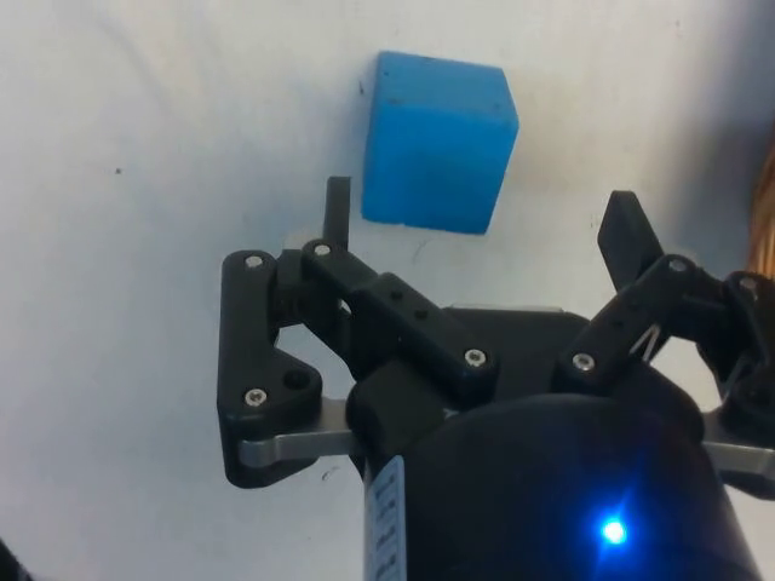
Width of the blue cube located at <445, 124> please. 2.0in
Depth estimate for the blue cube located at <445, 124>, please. 10.2in
